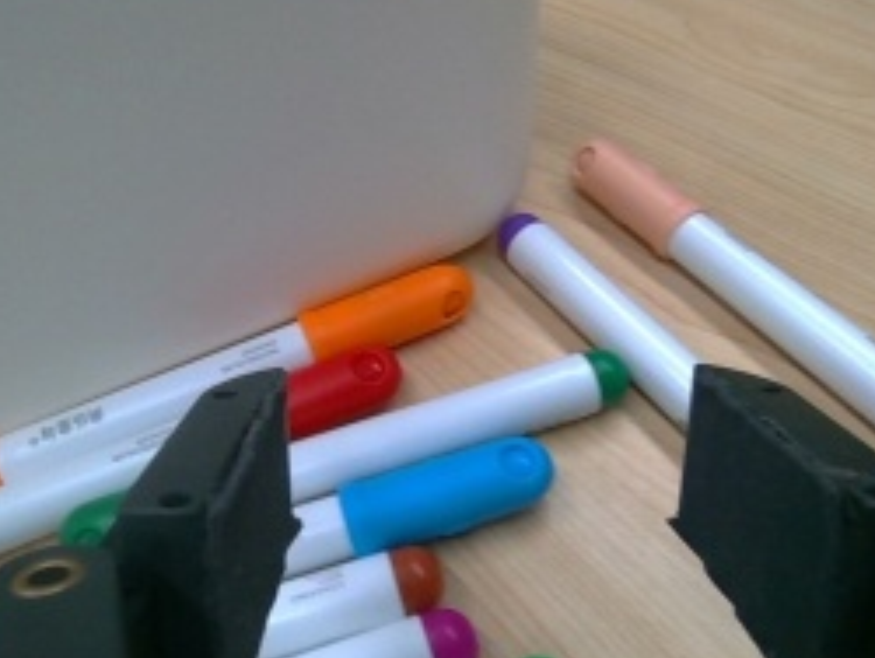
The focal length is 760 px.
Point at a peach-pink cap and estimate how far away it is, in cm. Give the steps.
Position in the image: (617, 180)
Endpoints: (613, 215), (649, 168)
Size in the image = sqrt((649 - 613)^2 + (215 - 168)^2) = 59 px
Actual size ≈ 1.7 cm
Depth = focal length * actual size / size in the image = 760 * 1.7 / 59 = 21.9 cm
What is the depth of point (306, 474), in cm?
17.0
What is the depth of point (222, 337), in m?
0.191
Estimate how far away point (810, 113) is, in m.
0.254
